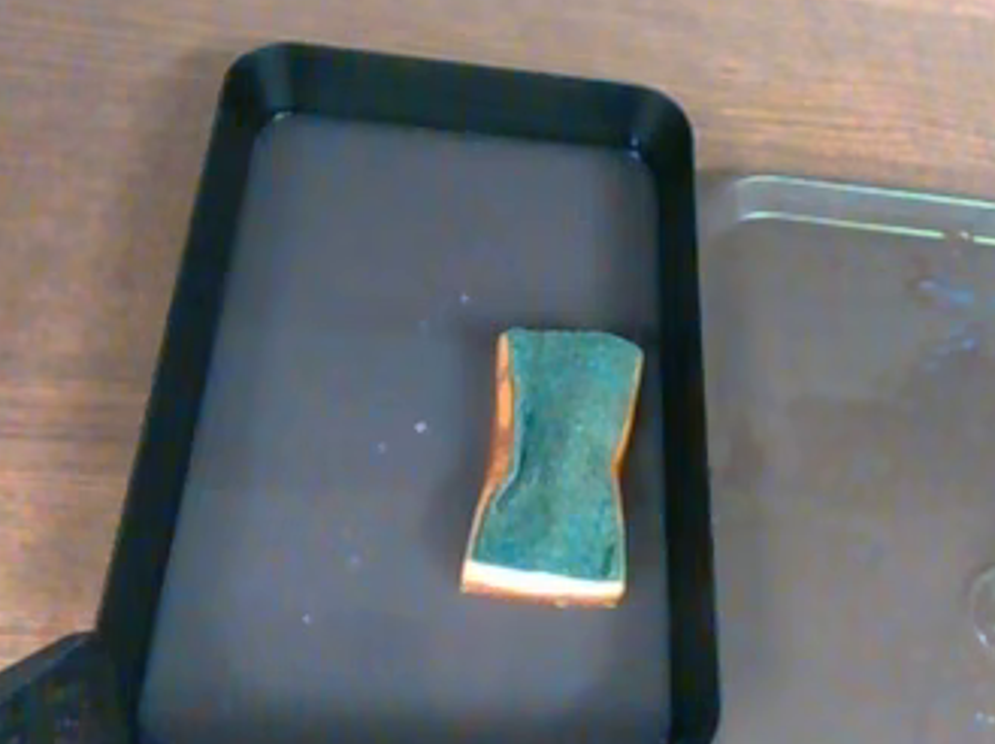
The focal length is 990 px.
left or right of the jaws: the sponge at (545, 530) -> For the sponge at (545, 530), it's left.
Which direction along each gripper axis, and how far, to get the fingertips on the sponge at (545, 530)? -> It's 0.9 inches to the left, 5.2 inches down and 7.7 inches forward in the gripper's frame.
